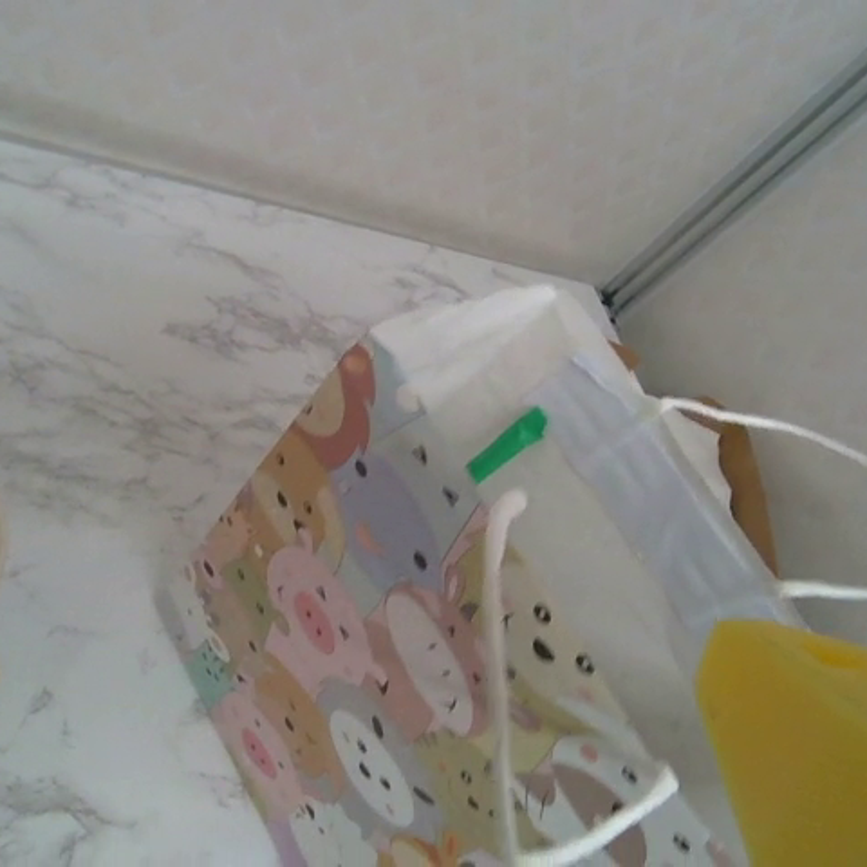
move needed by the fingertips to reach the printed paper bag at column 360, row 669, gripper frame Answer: 0.005 meters right, 0.141 meters down, 0.123 meters forward
